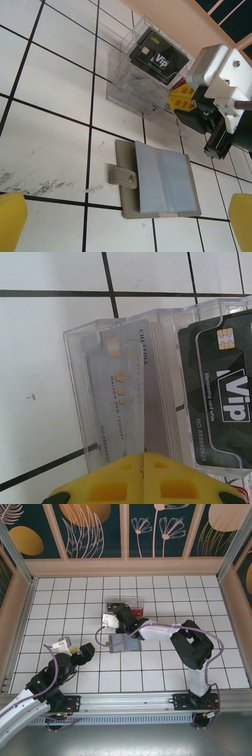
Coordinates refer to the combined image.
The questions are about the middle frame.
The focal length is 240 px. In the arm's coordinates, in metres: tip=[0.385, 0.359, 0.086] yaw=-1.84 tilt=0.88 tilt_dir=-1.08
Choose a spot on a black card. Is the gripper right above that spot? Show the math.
Black card: at (244, 395)
Going straight down, the gripper lands at: (69, 445)
Offset right in the picture ≈ 0.050 m
Offset up in the picture ≈ 0.027 m
Picture right, in the arm's axes = (cos(yaw), sin(yaw)) = (cos(-1.84), sin(-1.84)) = (-0.266, -0.964)
Picture up, in the arm's axes = (-sin(yaw), cos(yaw)) = (0.964, -0.266)
Move = offset right × picture right + offset up × picture up = 0.050 × (-0.266, -0.964) + 0.027 × (0.964, -0.266) = (0.013, -0.055) m
Goal = tip + move = (0.385, 0.359) + (0.013, -0.055) = (0.398, 0.304) m
Length of the move = √(0.013² + (-0.055)²) = 0.057 m
Lined up (within 0.02 m)? 0.057 ≥ 0.02, so no
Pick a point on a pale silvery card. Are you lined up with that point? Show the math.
Pale silvery card: at (117, 395)
Going straight down, the gripper lands at: (69, 445)
Offset right in the picture ≈ 0.006 m
Offset up in the picture ≈ 0.029 m
Picture right, in the arm's axes = (cos(yaw), sin(yaw)) = (cos(-1.84), sin(-1.84)) = (-0.266, -0.964)
Picture up, in the arm's axes = (-sin(yaw), cos(yaw)) = (0.964, -0.266)
Move = offset right × picture right + offset up × picture up = 0.006 × (-0.266, -0.964) + 0.029 × (0.964, -0.266) = (0.026, -0.013) m
Goal = tip + move = (0.385, 0.359) + (0.026, -0.013) = (0.411, 0.346) m
Length of the move = √(0.026² + (-0.013)²) = 0.029 m
Lined up (within 0.02 m)? 0.029 ≥ 0.02, so no
